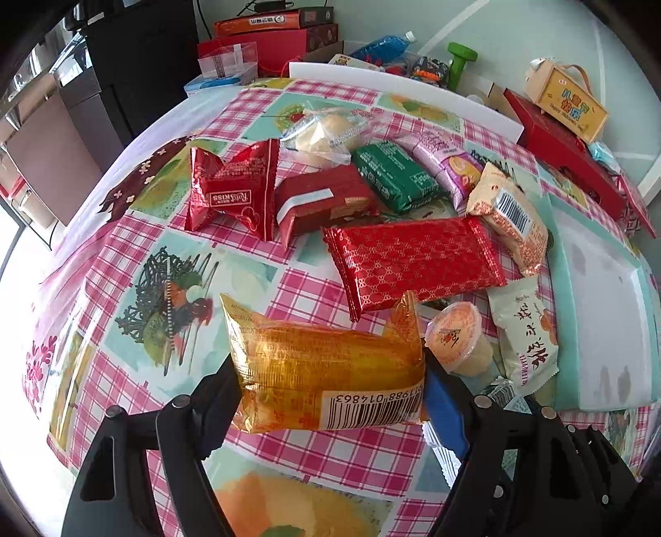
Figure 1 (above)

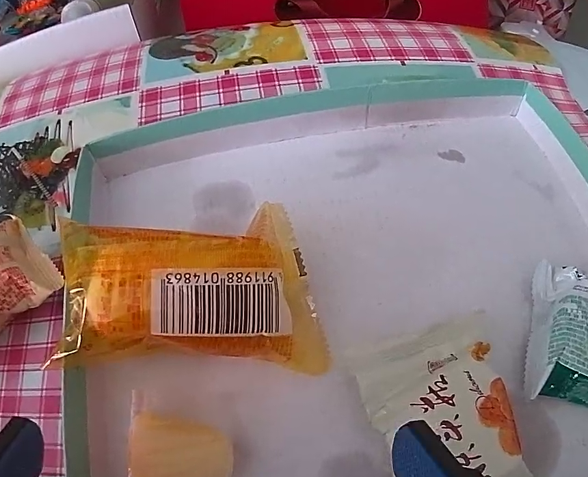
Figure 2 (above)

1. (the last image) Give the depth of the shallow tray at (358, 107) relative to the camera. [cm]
Estimated at 24.4 cm.
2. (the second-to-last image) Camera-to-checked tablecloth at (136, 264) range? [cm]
It's 17.3 cm away.
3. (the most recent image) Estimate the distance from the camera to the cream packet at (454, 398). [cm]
14.6 cm.
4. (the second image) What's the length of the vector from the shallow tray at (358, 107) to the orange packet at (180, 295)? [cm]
I'd say 16.5 cm.
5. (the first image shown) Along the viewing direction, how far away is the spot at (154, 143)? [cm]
The camera is 24.6 cm from the spot at (154, 143).
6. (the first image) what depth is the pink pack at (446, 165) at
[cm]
It's roughly 19.3 cm from the lens.
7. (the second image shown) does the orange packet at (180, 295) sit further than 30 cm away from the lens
No
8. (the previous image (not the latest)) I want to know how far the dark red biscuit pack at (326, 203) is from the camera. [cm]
It's about 17.0 cm away.
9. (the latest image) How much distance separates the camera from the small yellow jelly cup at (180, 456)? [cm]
Maybe 12.4 cm.
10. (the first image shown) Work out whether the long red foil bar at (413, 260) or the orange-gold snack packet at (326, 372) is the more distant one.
The more distant is the long red foil bar.
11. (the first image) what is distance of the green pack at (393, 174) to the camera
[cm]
About 18.9 cm from the camera.
